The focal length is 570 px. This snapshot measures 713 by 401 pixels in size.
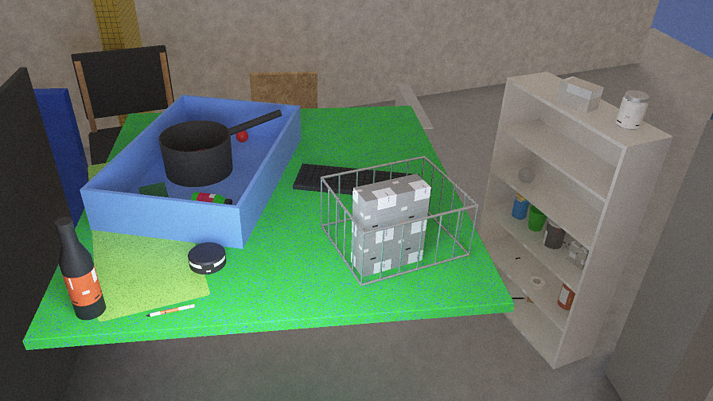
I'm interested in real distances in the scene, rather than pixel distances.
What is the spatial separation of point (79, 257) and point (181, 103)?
86.1cm

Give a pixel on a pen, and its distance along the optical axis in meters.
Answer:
(170, 310), 1.199 meters

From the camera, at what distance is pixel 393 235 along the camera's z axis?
1.287 metres

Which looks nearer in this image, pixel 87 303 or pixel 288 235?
pixel 87 303

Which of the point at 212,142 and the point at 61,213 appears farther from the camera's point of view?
the point at 61,213

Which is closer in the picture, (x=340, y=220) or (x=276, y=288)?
(x=276, y=288)

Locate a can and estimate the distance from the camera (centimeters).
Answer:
[207, 258], 130.2 centimeters

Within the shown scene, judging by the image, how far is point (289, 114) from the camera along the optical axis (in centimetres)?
183.2

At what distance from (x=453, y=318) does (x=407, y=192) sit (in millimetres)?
1358

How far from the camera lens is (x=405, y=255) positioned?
1.339 meters

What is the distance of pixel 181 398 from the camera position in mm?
2071

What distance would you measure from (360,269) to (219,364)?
1151 millimetres

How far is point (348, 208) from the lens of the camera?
155.4 cm

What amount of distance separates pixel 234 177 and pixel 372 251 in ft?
1.889

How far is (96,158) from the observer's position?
2.592 meters

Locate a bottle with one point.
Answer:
(79, 273)

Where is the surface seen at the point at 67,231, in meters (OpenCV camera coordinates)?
(-0.548, 0.060, 1.074)

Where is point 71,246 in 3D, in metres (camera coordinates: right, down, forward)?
(-0.549, 0.088, 1.091)

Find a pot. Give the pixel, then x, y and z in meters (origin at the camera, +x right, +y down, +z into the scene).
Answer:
[201, 161], at (-0.430, -0.107, 1.573)

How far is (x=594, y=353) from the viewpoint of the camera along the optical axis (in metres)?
2.310

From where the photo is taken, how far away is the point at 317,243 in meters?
1.419
